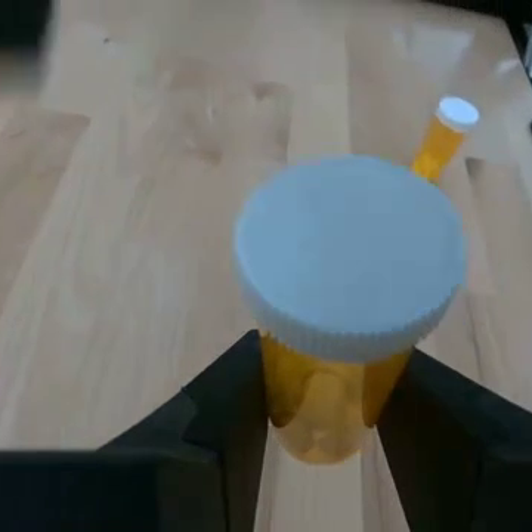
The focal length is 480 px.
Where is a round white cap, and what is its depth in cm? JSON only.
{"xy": [350, 237], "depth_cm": 5.4}
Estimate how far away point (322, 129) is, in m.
0.365
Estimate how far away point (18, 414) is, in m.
0.214
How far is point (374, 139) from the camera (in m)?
0.369
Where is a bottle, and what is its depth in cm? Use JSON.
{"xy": [455, 116], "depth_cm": 30.0}
